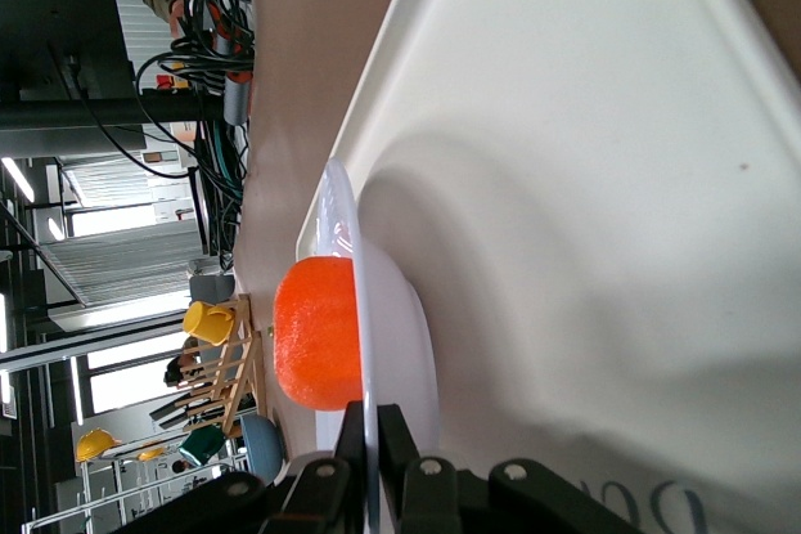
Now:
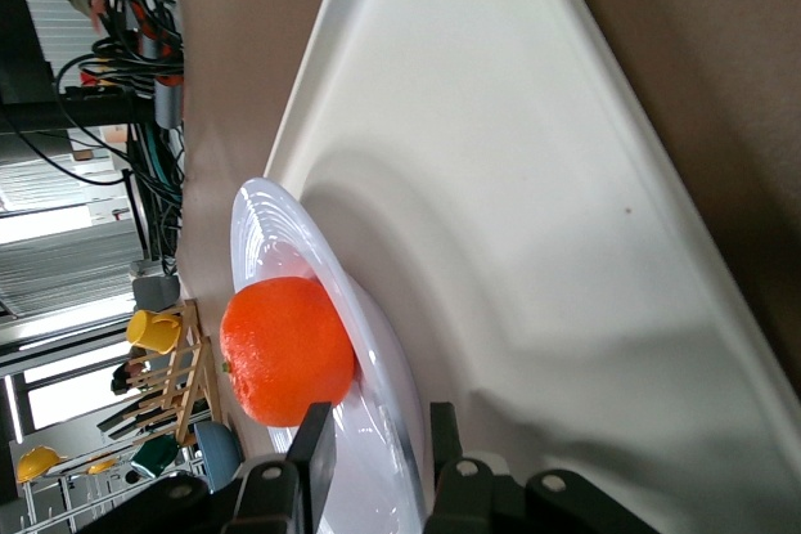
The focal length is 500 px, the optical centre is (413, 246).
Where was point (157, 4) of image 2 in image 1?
[232, 3]
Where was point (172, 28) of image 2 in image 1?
[245, 26]
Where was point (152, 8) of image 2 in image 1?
[228, 7]
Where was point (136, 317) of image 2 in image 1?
[193, 308]
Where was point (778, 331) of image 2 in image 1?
out of view
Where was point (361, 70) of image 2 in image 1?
[438, 43]
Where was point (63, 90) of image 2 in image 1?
[141, 91]
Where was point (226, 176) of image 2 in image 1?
[289, 170]
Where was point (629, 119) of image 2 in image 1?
[755, 57]
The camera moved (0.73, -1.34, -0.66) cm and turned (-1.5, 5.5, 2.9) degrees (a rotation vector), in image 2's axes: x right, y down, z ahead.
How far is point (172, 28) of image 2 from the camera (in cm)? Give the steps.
In image 1: (245, 26)
Lens distortion: small
With the camera's turn undone = (245, 26) rotated by (1.5, -5.5, -2.9) degrees = (175, 12)
Shift in y = 12 - 28 = -16 px
Pixels from centre = 12 - 246 = -234 px
Depth = (focal length * move down - pixels from centre * move ahead) / shift = (500 * (-1.34) - (-234) * (-0.66)) / (-16) = (-670 - 154.44) / (-16) = -824.44 / (-16) = 51.5 cm
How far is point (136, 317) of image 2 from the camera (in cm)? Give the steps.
In image 1: (193, 308)
Lens distortion: small
With the camera's turn undone = (193, 308) rotated by (1.5, -5.5, -2.9) degrees = (137, 310)
Shift in y = 310 - 317 = -7 px, too small to triangulate
Depth by eye ~ 92.9 cm
